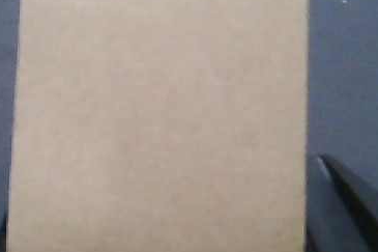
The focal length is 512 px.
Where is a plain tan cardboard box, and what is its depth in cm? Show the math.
Pixel: (159, 78)
Opposite edges: (18, 66), (307, 70)
Apparent size = √((307 − 18)² + (70 − 66)²) = 289 px
Physical size ≈ 4.7 cm
Depth = focal length × physical size ÷ apparent size = 512 × 4.7 ÷ 289 = 8.3 cm
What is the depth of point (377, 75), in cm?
67.8
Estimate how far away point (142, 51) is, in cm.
8.2
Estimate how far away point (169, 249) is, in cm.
8.1
